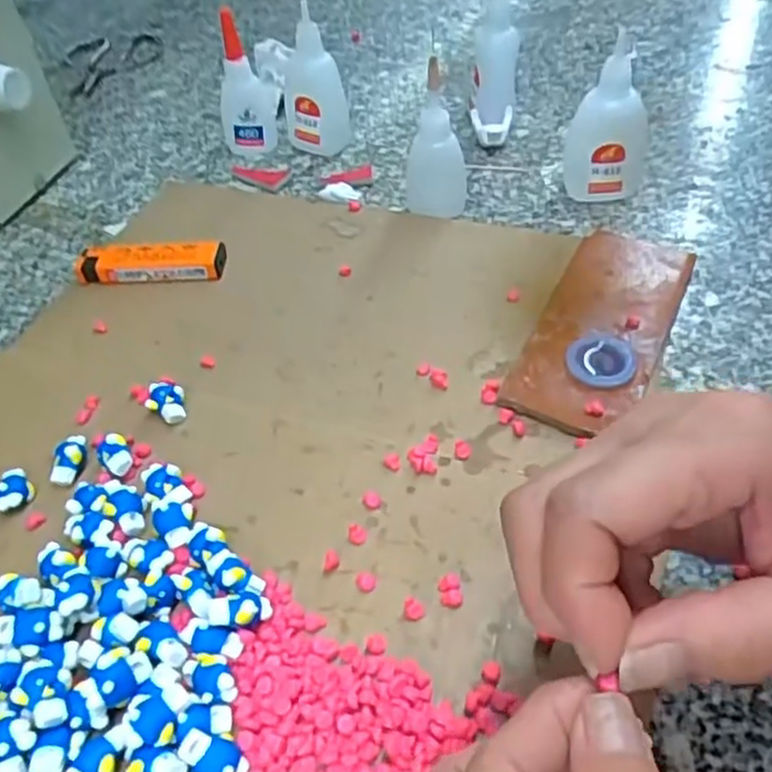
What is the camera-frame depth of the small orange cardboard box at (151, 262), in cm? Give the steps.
Opposite edges: (74, 265), (227, 259)
Actual size parallel to the image plane ≈ 8.5 cm
Apparent size = sqrt((227 - 74)^2 + (265 - 259)^2) = 153 px
Focal length ≈ 740 px
Depth = focal length * actual size / apparent size = 740 * 8.5 / 153 = 41.1 cm
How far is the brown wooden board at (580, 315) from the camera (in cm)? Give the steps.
Opposite edges: (644, 241), (556, 428)
Actual size parallel to the image plane ≈ 10.1 cm
Apparent size = sqrt((644 - 556)^2 + (428 - 241)^2) = 207 px
Depth = focal length * actual size / apparent size = 740 * 10.1 / 207 = 36.1 cm
